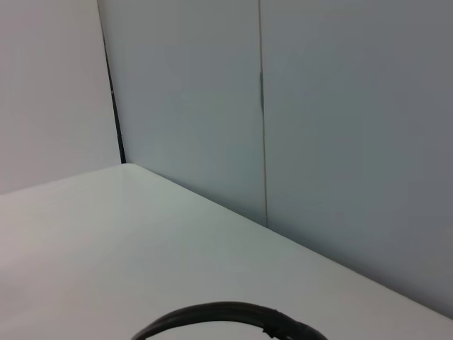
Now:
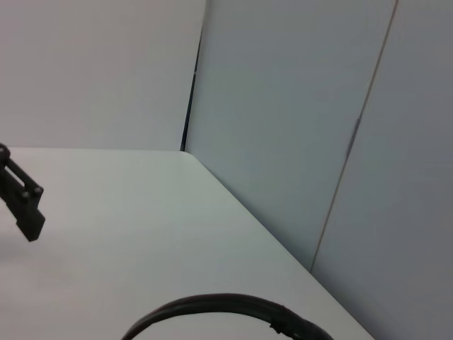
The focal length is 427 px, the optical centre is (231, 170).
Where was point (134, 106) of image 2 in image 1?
[62, 135]
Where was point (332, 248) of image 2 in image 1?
[277, 198]
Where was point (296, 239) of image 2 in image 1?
[246, 203]
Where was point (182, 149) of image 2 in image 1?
[123, 161]
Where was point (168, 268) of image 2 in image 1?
[132, 264]
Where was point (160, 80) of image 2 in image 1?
[79, 103]
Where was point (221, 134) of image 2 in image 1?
[154, 134]
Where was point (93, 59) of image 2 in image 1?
[6, 101]
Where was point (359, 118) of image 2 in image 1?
[261, 73]
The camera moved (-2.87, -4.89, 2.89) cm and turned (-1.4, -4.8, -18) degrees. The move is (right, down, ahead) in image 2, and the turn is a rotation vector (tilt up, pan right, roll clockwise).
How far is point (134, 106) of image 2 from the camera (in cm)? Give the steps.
Match in image 1: (62, 135)
Lens distortion: small
With the camera's turn undone = (62, 135) rotated by (1.4, 4.8, 18) degrees = (121, 82)
Shift in y = 82 - 106 = -24 px
Pixels from centre = 82 - 170 = -88 px
Depth = (focal length * move down - pixels from centre * move ahead) / shift = (427 * (-4.89) - (-88) * 2.89) / (-24) = (-2088.03 - (-254.32)) / (-24) = -1833.71 / (-24) = 76.4 cm
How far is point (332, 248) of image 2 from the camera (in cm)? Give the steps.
Match in image 1: (277, 198)
Lens distortion: small
With the camera's turn undone = (277, 198) rotated by (1.4, 4.8, 18) degrees = (303, 207)
Shift in y = 207 - 248 = -41 px
Pixels from centre = 207 - 170 = 37 px
Depth = (focal length * move down - pixels from centre * move ahead) / shift = (427 * (-4.89) - 37 * 2.89) / (-41) = (-2088.03 - 106.93) / (-41) = -2194.96 / (-41) = 53.5 cm
